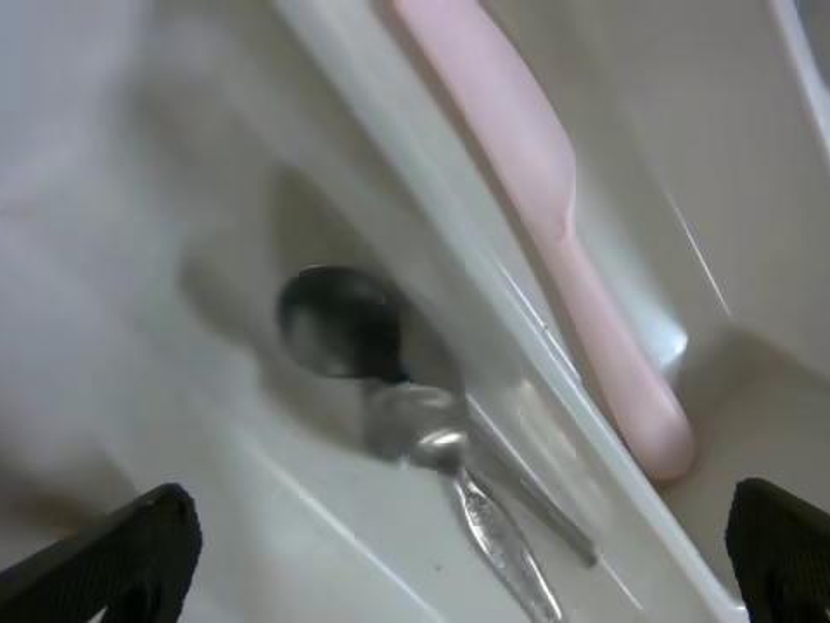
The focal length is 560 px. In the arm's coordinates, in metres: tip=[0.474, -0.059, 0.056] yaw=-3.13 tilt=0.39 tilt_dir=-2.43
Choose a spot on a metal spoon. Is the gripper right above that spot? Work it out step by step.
Metal spoon: at (336, 324)
Going straight down, the gripper lands at: (395, 392)
Gap right in the picture: about -0.015 m
Gap up in the picture: about 0.020 m
Picture right, in the arm's axes = (cos(yaw), sin(yaw)) = (cos(-3.13), sin(-3.13)) = (-1.000, -0.012)
Picture up, in the arm's axes = (-sin(yaw), cos(yaw)) = (0.012, -1.000)
Move = gap right * picture right + gap up * picture up = -0.015 * (-1.000, -0.012) + 0.020 * (0.012, -1.000) = (0.015, -0.020) m
New position = tip + move = (0.474, -0.059) + (0.015, -0.020) = (0.489, -0.079) m
Length of the move = sqrt(0.015^2 + (-0.020)^2) = 0.025 m
Lined up (within 0.02 m)? 0.025 >= 0.02, so no
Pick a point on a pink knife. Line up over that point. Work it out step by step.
Pink knife: at (561, 227)
Going straight down, the gripper lands at: (395, 392)
Gap right in the picture: about 0.048 m
Gap up in the picture: about 0.044 m
Picture right, in the arm's axes = (cos(yaw), sin(yaw)) = (cos(-3.13), sin(-3.13)) = (-1.000, -0.012)
Picture up, in the arm's axes = (-sin(yaw), cos(yaw)) = (0.012, -1.000)
Move = gap right * picture right + gap up * picture up = 0.048 * (-1.000, -0.012) + 0.044 * (0.012, -1.000) = (-0.047, -0.045) m
New position = tip + move = (0.474, -0.059) + (-0.047, -0.045) = (0.427, -0.104) m
Length of the move = sqrt((-0.047)^2 + (-0.045)^2) = 0.065 m
Lined up to begin with (within 0.02 m)? 0.065 >= 0.02, so no
